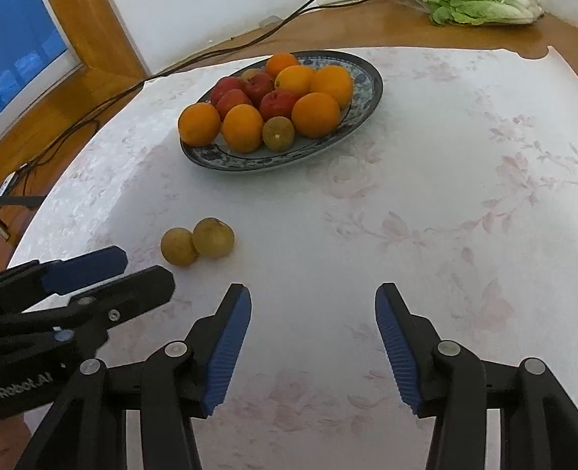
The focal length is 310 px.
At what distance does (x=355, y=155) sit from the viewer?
0.199 m

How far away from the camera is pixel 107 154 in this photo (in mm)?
312

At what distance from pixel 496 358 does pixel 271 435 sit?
0.357ft

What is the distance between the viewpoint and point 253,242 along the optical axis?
18.3cm

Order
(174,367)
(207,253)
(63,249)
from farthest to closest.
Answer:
(63,249) > (207,253) > (174,367)

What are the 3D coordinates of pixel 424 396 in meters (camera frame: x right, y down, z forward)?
(0.032, 0.040, 0.062)

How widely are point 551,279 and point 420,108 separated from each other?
0.160m

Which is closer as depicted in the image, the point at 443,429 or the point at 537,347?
the point at 443,429

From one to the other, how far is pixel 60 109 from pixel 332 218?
0.582m

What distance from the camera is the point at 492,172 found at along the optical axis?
157 mm

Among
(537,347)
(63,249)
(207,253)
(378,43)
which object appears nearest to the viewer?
(537,347)

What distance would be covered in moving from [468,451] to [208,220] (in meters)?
0.166

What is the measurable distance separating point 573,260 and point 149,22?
60.3cm

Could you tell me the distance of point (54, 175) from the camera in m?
0.369

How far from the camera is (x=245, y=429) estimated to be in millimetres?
125

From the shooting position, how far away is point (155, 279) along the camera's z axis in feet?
0.430

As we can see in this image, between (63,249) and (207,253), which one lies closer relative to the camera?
(207,253)

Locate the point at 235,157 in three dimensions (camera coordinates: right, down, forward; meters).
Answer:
(-0.041, -0.057, 0.222)

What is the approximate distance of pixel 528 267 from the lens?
0.401ft

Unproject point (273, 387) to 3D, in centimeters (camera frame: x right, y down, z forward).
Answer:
(-0.9, 7.3, 13.4)

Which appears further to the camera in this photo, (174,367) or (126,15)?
(126,15)

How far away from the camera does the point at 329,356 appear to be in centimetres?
13.5

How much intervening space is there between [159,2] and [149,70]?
12.9 cm
